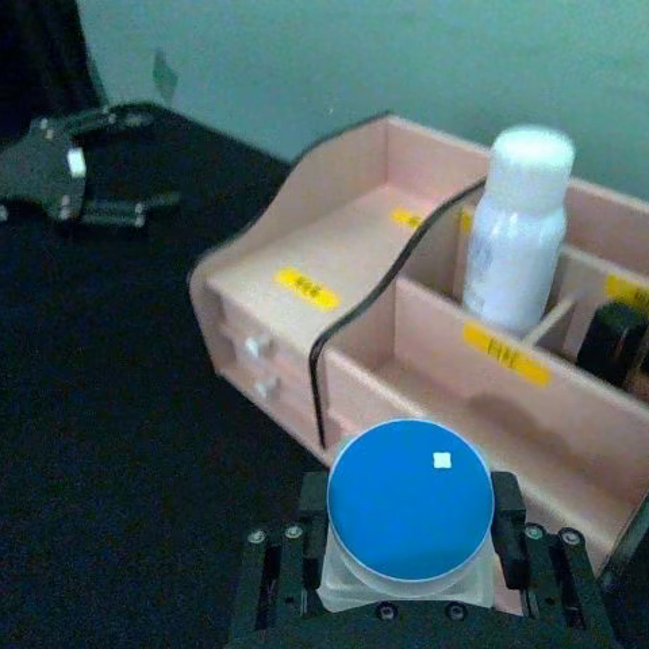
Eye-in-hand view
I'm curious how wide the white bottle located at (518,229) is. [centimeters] 4.1
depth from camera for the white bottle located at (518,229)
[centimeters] 23.7
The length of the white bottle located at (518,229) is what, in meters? 0.097
